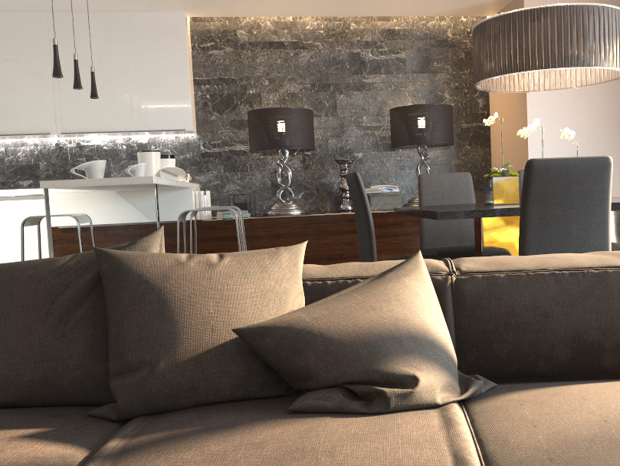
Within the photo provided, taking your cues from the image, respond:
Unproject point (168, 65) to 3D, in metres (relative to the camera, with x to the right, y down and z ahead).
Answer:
(-1.23, -1.47, 6.09)

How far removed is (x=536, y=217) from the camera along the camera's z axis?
2.64m

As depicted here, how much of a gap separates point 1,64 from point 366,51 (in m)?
3.21

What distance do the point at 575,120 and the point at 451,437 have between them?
5.25 m

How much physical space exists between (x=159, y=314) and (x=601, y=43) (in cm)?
267

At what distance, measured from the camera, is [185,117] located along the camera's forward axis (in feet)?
20.1

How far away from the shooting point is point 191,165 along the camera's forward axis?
6.47 m

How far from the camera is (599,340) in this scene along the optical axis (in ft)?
5.06

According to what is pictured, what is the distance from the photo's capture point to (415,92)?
6.60 meters

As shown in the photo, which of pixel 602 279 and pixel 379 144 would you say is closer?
pixel 602 279

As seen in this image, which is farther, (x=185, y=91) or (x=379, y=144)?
(x=379, y=144)

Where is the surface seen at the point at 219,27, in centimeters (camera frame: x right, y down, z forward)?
(-84, -192, 644)

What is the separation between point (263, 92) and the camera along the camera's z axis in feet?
21.3

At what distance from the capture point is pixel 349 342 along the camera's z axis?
4.40ft

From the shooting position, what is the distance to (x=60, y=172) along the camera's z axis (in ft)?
21.0

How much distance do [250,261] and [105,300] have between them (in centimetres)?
33

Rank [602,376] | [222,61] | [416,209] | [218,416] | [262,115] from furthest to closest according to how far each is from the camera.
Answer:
[222,61]
[262,115]
[416,209]
[602,376]
[218,416]

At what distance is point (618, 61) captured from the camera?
127 inches

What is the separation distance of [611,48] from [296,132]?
3.18 m

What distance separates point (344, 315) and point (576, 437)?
0.51 meters

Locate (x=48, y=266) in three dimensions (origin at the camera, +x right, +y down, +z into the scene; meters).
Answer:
(-0.61, 0.08, 1.64)

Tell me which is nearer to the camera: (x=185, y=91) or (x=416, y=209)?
(x=416, y=209)

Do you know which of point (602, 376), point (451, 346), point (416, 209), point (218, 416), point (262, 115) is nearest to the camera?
point (218, 416)
